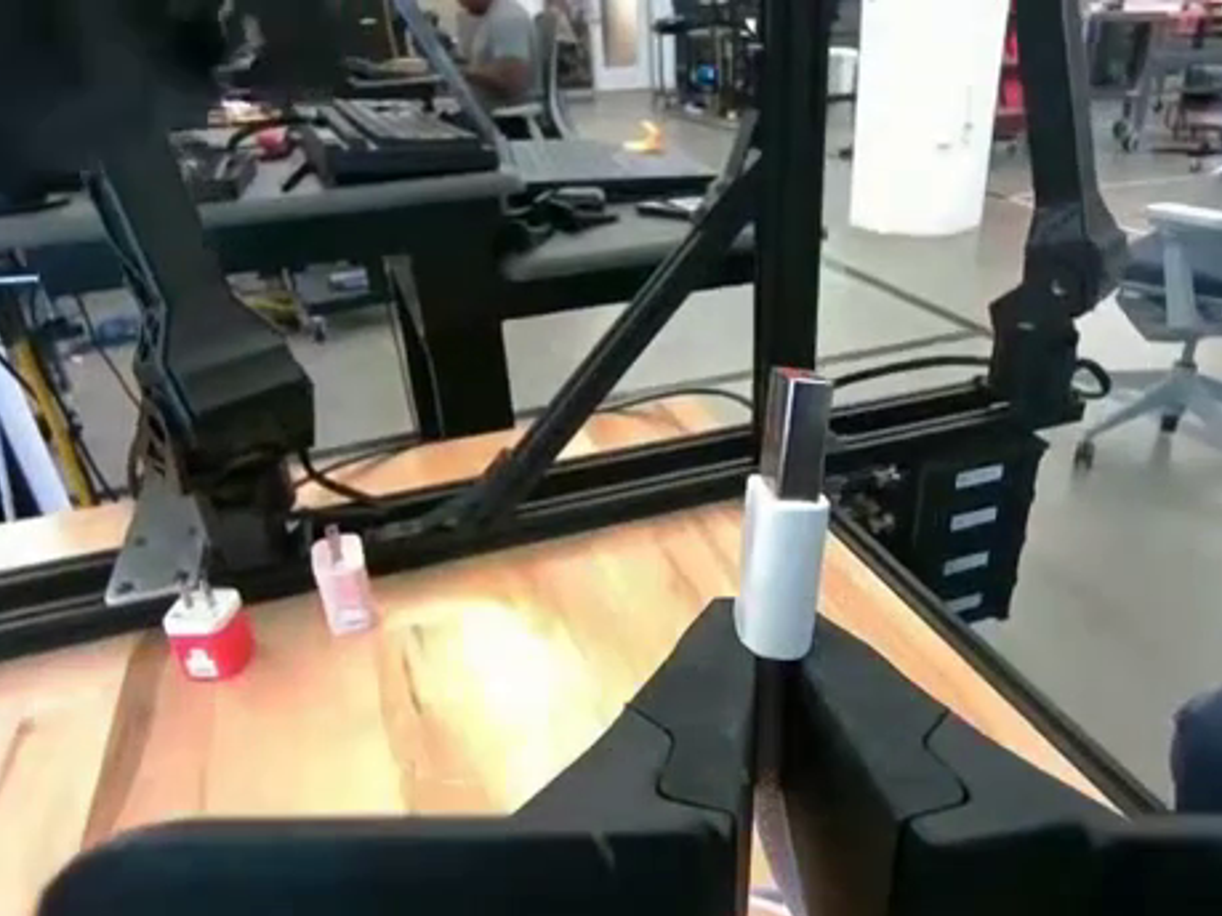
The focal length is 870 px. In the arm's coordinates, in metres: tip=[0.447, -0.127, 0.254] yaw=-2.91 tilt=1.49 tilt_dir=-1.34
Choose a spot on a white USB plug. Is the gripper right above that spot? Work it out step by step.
White USB plug: at (776, 544)
Where the gripper would land: below the picture
Offset right in the picture ≈ -0.001 m
Offset up in the picture ≈ -0.011 m, after correcting for the viewing angle (in raw pixels, the point is above the landing spot)
Picture right, in the arm's axes = (cos(yaw), sin(yaw)) = (cos(-2.91), sin(-2.91)) = (-0.973, -0.230)
Picture up, in the arm's axes = (-sin(yaw), cos(yaw)) = (0.230, -0.973)
Move = offset right * picture right + offset up * picture up = -0.001 * (-0.973, -0.230) + (-0.011) * (0.230, -0.973) = (-0.002, 0.011) m
New position = tip + move = (0.447, -0.127) + (-0.002, 0.011) = (0.445, -0.116) m
Length of the move = sqrt((-0.002)^2 + 0.011^2) = 0.011 m
Lined up (within 0.02 m)? 0.011 < 0.02, so yes
